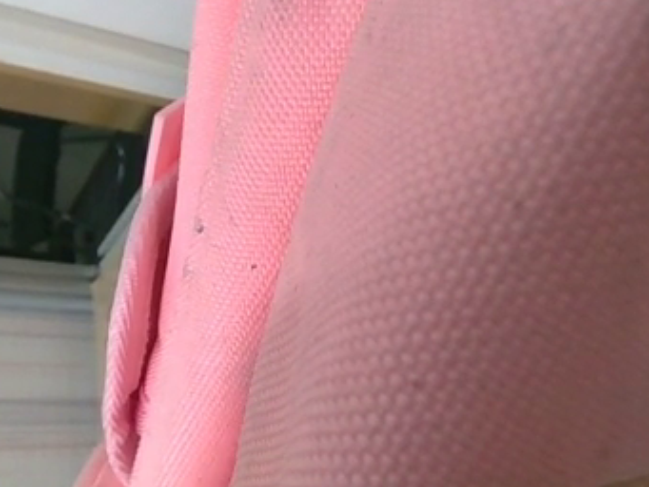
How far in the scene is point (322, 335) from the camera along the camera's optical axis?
0.061m

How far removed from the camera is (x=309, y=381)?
0.061 m

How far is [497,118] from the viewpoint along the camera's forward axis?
0.184 feet

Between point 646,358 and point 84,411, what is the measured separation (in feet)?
2.451

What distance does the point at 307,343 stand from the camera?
63 mm

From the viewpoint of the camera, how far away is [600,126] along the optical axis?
0.055 metres

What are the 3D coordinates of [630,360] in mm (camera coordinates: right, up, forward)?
(25, -10, 62)

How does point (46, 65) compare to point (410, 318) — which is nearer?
point (410, 318)

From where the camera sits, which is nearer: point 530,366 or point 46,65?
point 530,366

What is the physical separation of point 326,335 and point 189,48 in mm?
619

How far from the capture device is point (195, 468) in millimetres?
100

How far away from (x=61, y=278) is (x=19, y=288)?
0.047 metres

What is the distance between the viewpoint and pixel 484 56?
2.26 inches

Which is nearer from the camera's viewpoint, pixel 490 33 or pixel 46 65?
pixel 490 33

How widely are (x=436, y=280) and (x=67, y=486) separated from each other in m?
0.732

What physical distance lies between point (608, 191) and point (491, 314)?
0.012 metres

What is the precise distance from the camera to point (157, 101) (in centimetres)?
69.2

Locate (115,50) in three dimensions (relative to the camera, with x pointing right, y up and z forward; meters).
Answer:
(-0.176, 0.161, 0.626)

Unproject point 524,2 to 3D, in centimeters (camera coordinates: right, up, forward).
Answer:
(1.4, 1.7, 5.7)

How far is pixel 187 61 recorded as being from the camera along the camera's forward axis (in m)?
0.657
